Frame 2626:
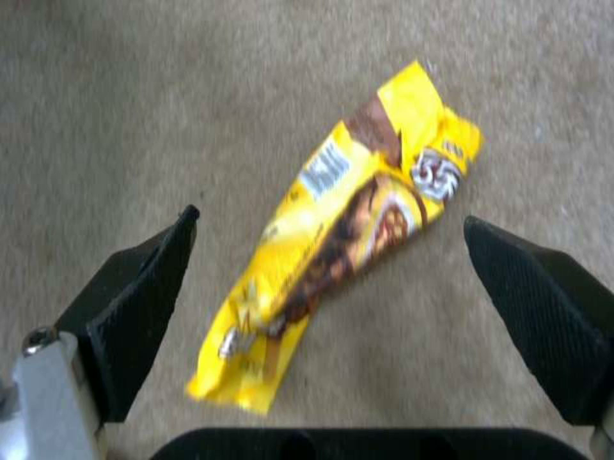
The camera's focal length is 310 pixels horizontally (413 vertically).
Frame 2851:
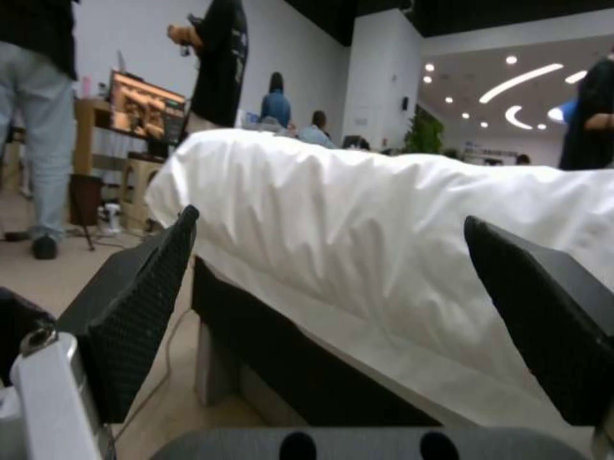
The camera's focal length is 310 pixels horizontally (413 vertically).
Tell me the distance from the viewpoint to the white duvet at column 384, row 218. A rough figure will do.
approximately 393 millimeters
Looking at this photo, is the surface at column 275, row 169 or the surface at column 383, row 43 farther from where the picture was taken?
the surface at column 383, row 43
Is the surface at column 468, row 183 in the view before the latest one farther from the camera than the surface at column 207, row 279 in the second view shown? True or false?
false
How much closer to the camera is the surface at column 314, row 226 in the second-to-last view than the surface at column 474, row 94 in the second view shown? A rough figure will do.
5044 millimeters
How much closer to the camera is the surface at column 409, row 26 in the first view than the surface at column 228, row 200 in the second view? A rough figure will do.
375 millimeters
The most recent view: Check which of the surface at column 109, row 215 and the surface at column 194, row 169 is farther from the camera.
the surface at column 109, row 215
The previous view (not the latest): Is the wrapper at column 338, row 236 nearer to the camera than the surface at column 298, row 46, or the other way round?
the wrapper at column 338, row 236
